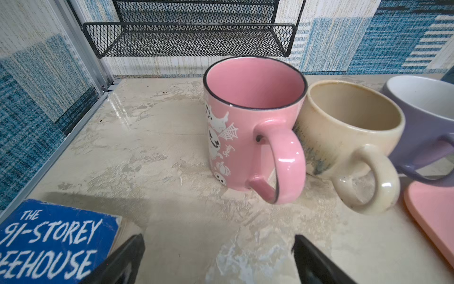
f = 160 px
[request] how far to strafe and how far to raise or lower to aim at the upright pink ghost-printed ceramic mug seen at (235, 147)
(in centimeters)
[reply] 1.7 cm to the right, 2.0 cm up
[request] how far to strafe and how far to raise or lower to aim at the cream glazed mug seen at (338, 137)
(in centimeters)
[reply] 11.1 cm to the right, 2.3 cm up
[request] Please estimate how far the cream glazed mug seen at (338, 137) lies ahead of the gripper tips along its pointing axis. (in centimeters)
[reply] 6.5 cm
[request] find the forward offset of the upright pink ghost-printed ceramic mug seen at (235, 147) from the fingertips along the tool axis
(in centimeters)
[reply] 5.5 cm
